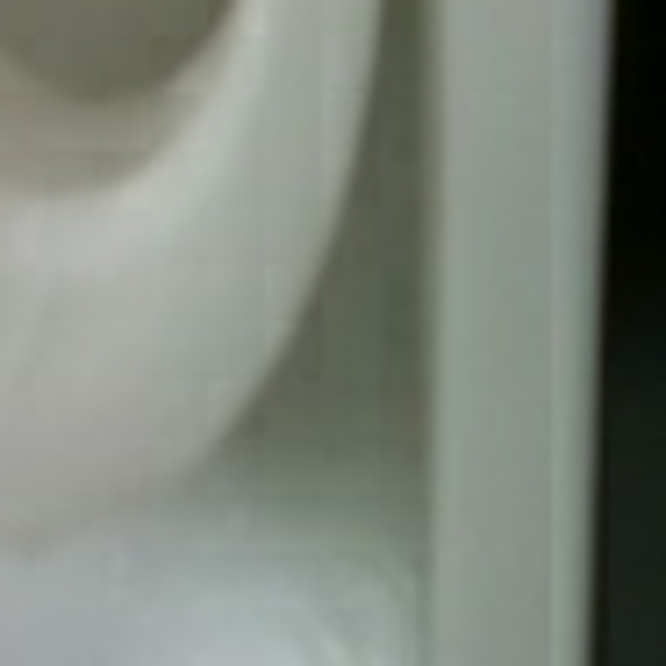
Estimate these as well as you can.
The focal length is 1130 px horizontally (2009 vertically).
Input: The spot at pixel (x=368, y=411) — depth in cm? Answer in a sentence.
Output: Measured from the camera, the spot at pixel (x=368, y=411) is 8.3 cm away.
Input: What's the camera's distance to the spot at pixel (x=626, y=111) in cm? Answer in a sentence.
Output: Relative to the camera, the spot at pixel (x=626, y=111) sits at a depth of 7.9 cm.
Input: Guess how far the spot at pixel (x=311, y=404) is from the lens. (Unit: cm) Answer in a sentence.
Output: Relative to the camera, the spot at pixel (x=311, y=404) sits at a depth of 8.3 cm.
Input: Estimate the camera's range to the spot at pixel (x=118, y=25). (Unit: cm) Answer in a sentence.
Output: From where the picture was taken, the spot at pixel (x=118, y=25) is about 7.7 cm away.
